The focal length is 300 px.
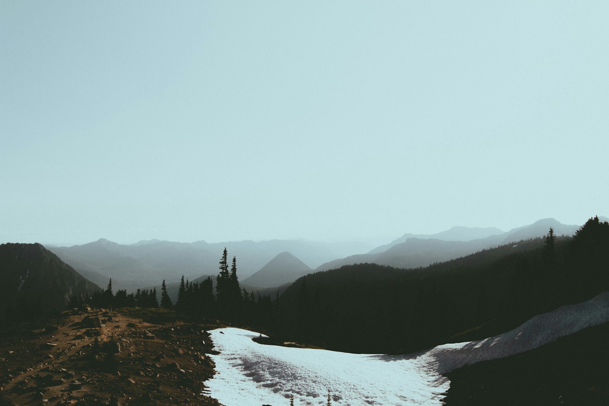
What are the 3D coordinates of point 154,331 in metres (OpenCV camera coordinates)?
(-20.76, 17.88, 41.31)

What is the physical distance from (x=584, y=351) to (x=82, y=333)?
53.2m

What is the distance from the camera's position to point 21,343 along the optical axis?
31.3m

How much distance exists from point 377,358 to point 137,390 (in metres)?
34.3

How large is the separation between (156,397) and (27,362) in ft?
46.7

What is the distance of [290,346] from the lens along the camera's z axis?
2040 inches

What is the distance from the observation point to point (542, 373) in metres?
26.8

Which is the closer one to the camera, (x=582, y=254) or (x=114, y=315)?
(x=582, y=254)

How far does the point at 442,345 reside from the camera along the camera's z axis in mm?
46438

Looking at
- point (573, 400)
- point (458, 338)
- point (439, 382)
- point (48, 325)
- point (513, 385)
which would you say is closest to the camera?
point (573, 400)

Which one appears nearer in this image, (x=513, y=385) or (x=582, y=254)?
(x=513, y=385)

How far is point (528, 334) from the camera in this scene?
38344mm

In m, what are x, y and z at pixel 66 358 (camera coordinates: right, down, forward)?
(-21.05, 13.73, 26.36)

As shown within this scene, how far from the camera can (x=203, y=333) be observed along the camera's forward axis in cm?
4600

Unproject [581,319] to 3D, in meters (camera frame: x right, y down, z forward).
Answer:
(32.35, 13.63, 34.78)

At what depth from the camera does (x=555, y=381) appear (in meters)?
23.8

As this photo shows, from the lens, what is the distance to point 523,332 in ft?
129

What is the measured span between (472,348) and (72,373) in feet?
147

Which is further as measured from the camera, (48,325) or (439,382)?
(48,325)

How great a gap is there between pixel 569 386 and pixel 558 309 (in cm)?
2362

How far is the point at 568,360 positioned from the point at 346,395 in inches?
821

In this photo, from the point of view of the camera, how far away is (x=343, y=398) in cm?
2491

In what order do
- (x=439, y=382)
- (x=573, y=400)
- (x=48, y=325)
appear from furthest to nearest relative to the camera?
(x=48, y=325)
(x=439, y=382)
(x=573, y=400)
